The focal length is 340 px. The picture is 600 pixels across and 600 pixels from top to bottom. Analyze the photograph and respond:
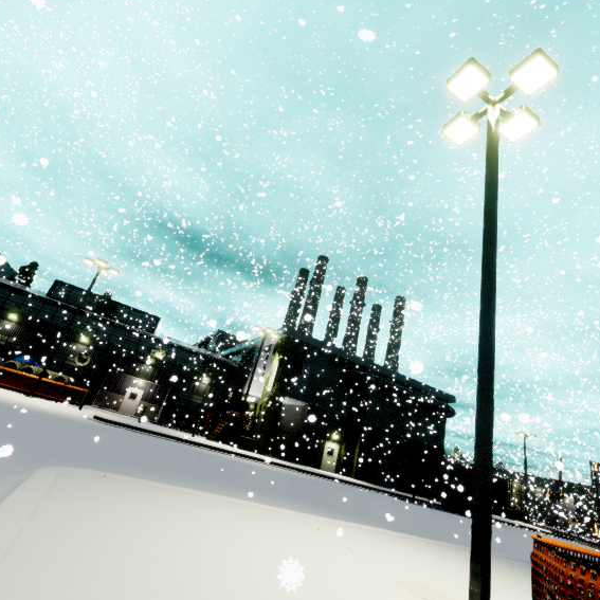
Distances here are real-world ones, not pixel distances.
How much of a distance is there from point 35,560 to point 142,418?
6.28 meters

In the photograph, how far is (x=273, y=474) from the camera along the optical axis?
59.4ft

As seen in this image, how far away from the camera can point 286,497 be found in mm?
11793

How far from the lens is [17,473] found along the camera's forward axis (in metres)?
6.04

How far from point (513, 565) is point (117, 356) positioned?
33.1 metres

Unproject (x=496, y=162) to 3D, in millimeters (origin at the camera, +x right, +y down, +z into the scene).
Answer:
(4179, -2922, 7225)

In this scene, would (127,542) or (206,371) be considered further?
(206,371)

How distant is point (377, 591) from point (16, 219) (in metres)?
6.37

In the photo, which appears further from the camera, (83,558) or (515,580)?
(515,580)

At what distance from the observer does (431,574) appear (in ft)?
20.1

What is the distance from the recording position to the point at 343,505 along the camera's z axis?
14022 mm

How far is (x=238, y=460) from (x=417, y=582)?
16578mm

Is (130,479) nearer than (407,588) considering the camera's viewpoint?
No

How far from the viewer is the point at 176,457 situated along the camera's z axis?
45.7ft

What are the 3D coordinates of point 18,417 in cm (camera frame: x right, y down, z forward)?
(-1058, 442, 1261)

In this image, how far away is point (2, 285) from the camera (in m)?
29.7

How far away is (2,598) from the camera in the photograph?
2.31 m

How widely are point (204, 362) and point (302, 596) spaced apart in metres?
34.5

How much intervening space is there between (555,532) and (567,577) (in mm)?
44336

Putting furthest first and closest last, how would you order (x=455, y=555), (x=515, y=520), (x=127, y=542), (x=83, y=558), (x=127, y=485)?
1. (x=515, y=520)
2. (x=455, y=555)
3. (x=127, y=485)
4. (x=127, y=542)
5. (x=83, y=558)

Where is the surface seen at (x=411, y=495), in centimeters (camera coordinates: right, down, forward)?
(967, 1712, 3012)

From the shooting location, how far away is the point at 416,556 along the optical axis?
726 cm

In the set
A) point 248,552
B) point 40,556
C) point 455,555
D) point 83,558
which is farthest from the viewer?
point 455,555
